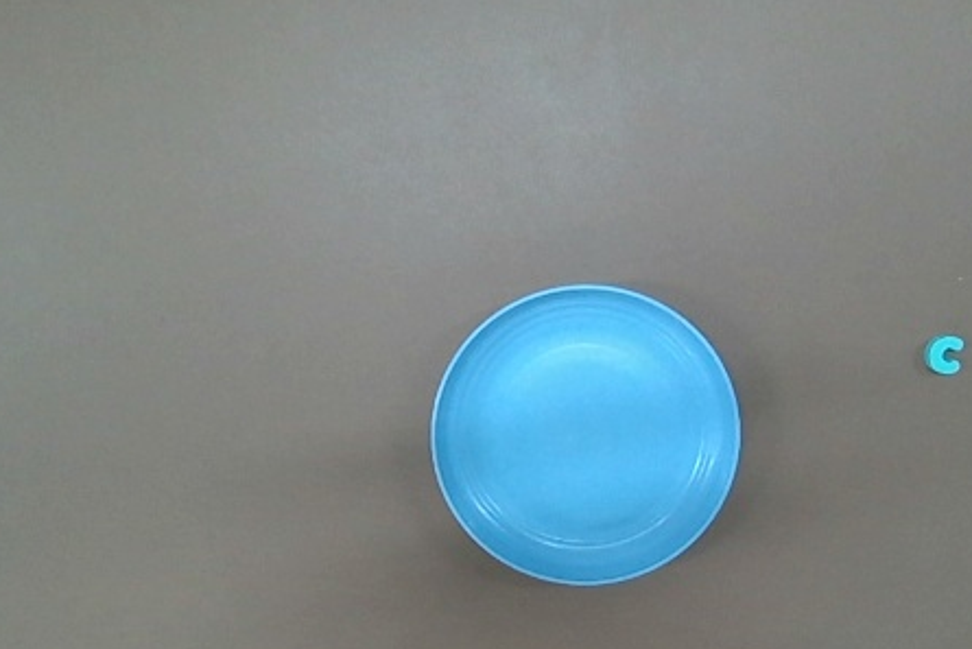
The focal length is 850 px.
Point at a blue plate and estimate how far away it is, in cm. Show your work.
Position in the image: (584, 416)
Opposite edges: (431, 435), (739, 435)
Apparent span = 739 - 431 = 308 px
Physical span ≈ 19.7 cm
Distance from the camera = focal length × physical span / apparent span = 850 × 19.7 / 308 = 54.4 cm
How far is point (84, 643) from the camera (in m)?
0.597
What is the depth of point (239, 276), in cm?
54.3
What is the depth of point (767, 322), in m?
0.549
